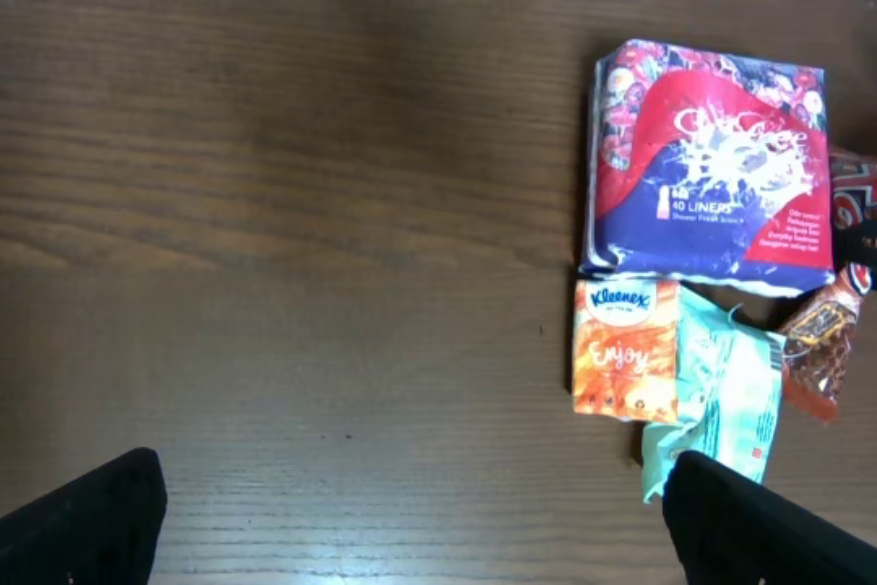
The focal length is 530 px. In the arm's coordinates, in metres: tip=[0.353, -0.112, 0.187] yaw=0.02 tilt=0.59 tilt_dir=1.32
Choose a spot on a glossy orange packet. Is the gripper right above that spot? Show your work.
Glossy orange packet: pixel (626, 309)
Where the gripper would land: (344, 395)
Error right in the image ≈ 0.146 m
Error up in the image ≈ 0.047 m
Image right, in the arm's axes = (cos(yaw), sin(yaw)) = (cos(0.02), sin(0.02)) = (1.000, 0.020)
Image up, in the arm's axes = (-sin(yaw), cos(yaw)) = (-0.020, 1.000)
Move = error right · image right + error up · image up = 0.146 · (1.000, 0.020) + 0.047 · (-0.020, 1.000) = (0.145, 0.050) m
Target = tip + move = (0.353, -0.112) + (0.145, 0.050) = (0.498, -0.062) m
Distance to move = √(0.145² + 0.050²) = 0.153 m
Lined up (within 0.02 m)? 0.153 ≥ 0.02, so no
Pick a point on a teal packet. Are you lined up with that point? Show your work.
Teal packet: pixel (730, 355)
Where the gripper would land: (344, 395)
Error right in the image ≈ 0.205 m
Error up in the image ≈ 0.023 m
Image right, in the arm's axes = (cos(yaw), sin(yaw)) = (cos(0.02), sin(0.02)) = (1.000, 0.020)
Image up, in the arm's axes = (-sin(yaw), cos(yaw)) = (-0.020, 1.000)
Move = error right · image right + error up · image up = 0.205 · (1.000, 0.020) + 0.023 · (-0.020, 1.000) = (0.205, 0.027) m
Target = tip + move = (0.353, -0.112) + (0.205, 0.027) = (0.558, -0.085) m
Distance to move = √(0.205² + 0.027²) = 0.207 m
Lined up (within 0.02 m)? 0.207 ≥ 0.02, so no
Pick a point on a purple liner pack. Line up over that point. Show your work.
Purple liner pack: pixel (708, 164)
Where the gripper would land: (344, 395)
Error right in the image ≈ 0.175 m
Error up in the image ≈ 0.119 m
Image right, in the arm's axes = (cos(yaw), sin(yaw)) = (cos(0.02), sin(0.02)) = (1.000, 0.020)
Image up, in the arm's axes = (-sin(yaw), cos(yaw)) = (-0.020, 1.000)
Move = error right · image right + error up · image up = 0.175 · (1.000, 0.020) + 0.119 · (-0.020, 1.000) = (0.173, 0.122) m
Target = tip + move = (0.353, -0.112) + (0.173, 0.122) = (0.526, 0.010) m
Distance to move = √(0.173² + 0.122²) = 0.212 m
Lined up already (within 0.02 m)? 0.212 ≥ 0.02, so no
